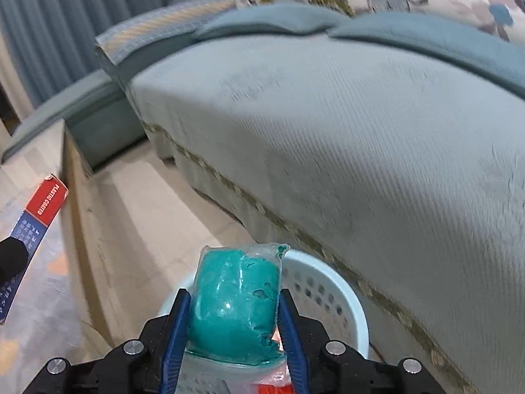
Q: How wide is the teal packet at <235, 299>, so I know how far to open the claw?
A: Around 3.6 centimetres.
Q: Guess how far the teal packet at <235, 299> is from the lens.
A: Around 10.5 centimetres.
